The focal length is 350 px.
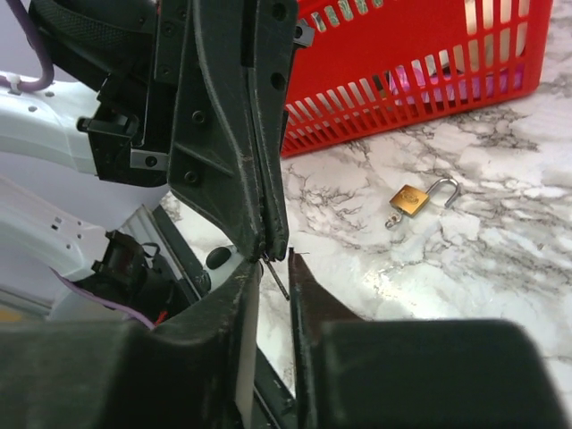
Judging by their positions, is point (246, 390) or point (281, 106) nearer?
point (246, 390)

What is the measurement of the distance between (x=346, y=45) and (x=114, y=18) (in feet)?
0.876

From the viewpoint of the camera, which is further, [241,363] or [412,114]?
[412,114]

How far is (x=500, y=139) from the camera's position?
0.411 metres

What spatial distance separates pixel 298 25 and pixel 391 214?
0.295 m

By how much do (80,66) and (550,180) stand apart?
42.7 centimetres

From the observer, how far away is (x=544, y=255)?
322 mm

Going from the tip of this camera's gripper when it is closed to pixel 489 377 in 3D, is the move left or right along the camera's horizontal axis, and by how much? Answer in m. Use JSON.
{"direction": "right", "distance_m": 0.024}

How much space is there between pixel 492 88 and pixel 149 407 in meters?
0.491

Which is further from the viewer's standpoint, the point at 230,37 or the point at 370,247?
the point at 370,247

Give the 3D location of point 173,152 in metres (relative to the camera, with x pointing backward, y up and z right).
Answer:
(-0.175, 0.032, -0.057)

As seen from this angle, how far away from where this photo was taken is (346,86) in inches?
17.22

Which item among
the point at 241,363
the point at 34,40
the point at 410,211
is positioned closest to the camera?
the point at 241,363

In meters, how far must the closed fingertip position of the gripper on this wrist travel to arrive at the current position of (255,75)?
0.083

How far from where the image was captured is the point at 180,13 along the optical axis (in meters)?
0.156

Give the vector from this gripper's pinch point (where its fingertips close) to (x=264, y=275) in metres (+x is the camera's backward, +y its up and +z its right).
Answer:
(-0.335, -0.062, -0.026)

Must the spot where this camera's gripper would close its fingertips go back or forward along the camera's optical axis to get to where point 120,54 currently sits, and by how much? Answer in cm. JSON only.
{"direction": "forward", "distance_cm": 5.5}

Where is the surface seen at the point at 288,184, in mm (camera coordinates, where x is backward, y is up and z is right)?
(-564, 51, 0)

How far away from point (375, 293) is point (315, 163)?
248 millimetres

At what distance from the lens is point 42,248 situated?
1.304 feet

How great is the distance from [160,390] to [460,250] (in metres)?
0.375

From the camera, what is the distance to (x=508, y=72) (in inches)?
15.52

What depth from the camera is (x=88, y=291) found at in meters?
0.452

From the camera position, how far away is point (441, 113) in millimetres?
458

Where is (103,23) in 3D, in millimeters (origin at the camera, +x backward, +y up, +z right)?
(-190, 106, -102)

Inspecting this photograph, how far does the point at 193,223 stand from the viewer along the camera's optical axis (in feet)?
2.100

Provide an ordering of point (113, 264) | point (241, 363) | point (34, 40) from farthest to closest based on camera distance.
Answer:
point (113, 264)
point (34, 40)
point (241, 363)
